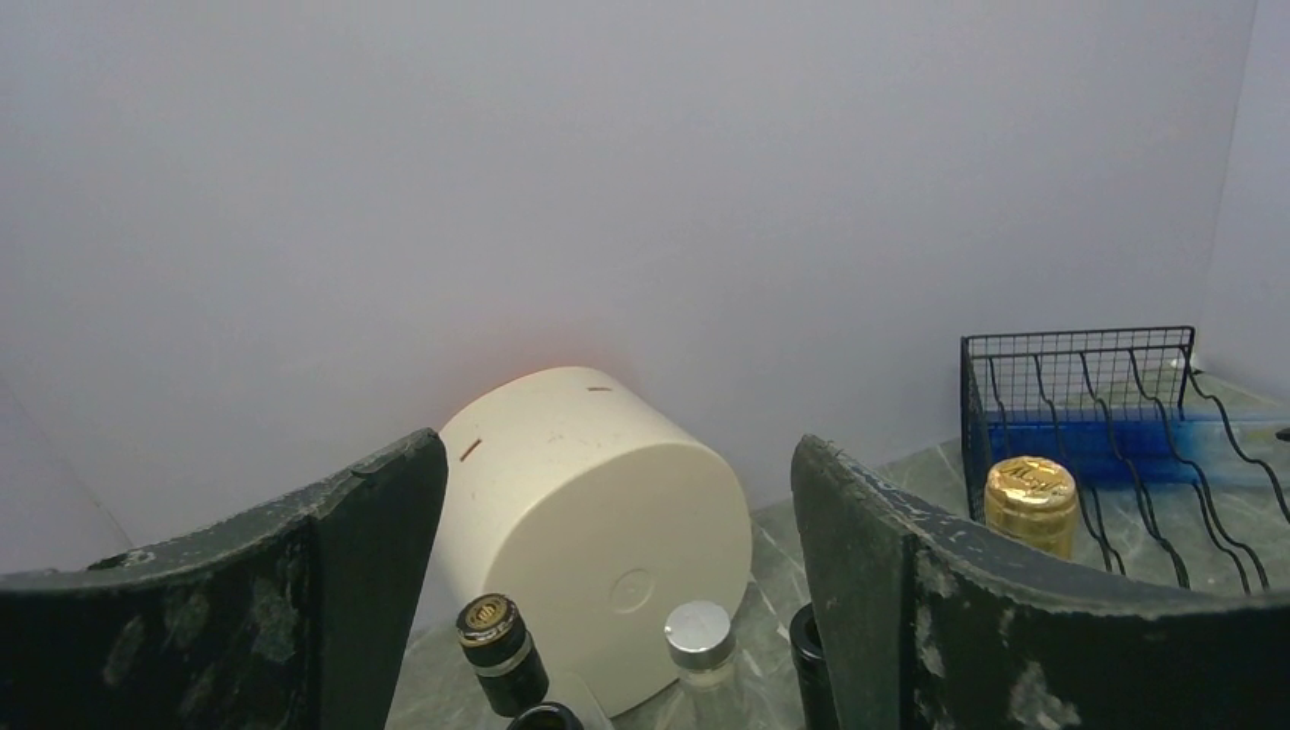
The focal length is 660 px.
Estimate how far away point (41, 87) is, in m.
0.453
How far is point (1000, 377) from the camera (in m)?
0.741
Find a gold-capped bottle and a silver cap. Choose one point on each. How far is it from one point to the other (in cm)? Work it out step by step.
Gold-capped bottle: pixel (1032, 498), depth ≈ 22.4 cm
Silver cap: pixel (695, 630), depth ≈ 31.5 cm
Offset in the image plane ≈ 13.6 cm
Depth offset = 31.5 - 22.4 = 9.1 cm
Total distance = sqrt(offset in the image plane^2 + depth offset^2) = sqrt(13.6^2 + 9.1^2) = 16.4 cm
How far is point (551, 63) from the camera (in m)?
0.525
